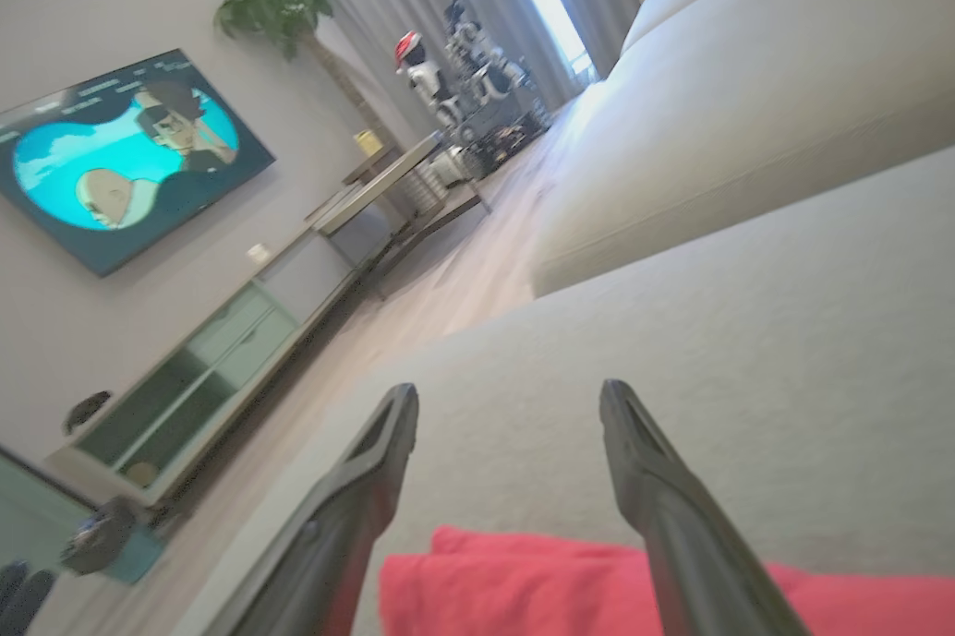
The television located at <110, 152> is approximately 77.8 cm in width.
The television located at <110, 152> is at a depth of 204.6 cm.
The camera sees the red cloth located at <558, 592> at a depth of 13.6 cm.
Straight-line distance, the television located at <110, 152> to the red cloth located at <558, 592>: 285.5 cm.
